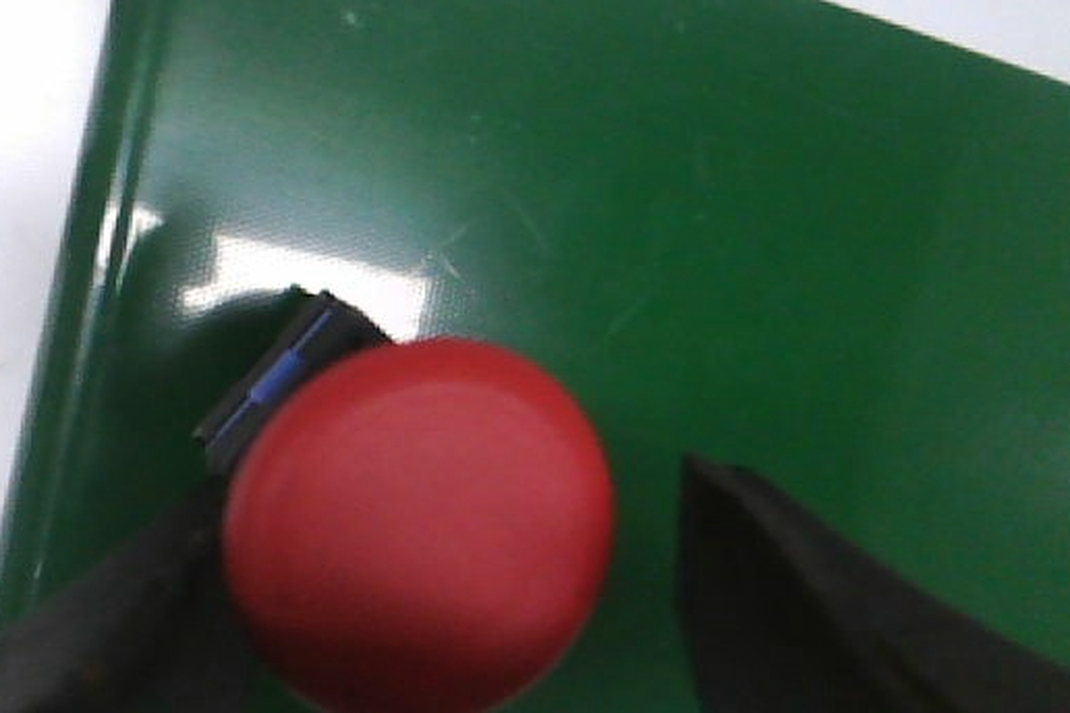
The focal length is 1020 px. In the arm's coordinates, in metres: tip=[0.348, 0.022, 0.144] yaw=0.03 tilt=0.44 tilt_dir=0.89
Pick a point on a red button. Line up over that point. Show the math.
Red button: at (421, 504)
Going straight down, the gripper lands at: (469, 596)
Offset right in the picture ≈ -0.012 m
Offset up in the picture ≈ 0.015 m
Picture right, in the arm's axes = (cos(yaw), sin(yaw)) = (cos(0.03), sin(0.03)) = (1.000, 0.030)
Picture up, in the arm's axes = (-sin(yaw), cos(yaw)) = (-0.030, 1.000)
Move = offset right × picture right + offset up × picture up = -0.012 × (1.000, 0.030) + 0.015 × (-0.030, 1.000) = (-0.012, 0.015) m
Goal = tip + move = (0.348, 0.022) + (-0.012, 0.015) = (0.336, 0.037) m
Distance to move = √((-0.012)² + 0.015²) = 0.019 m
Lined up to begin with (within 0.02 m)? 0.019 < 0.02, so yes
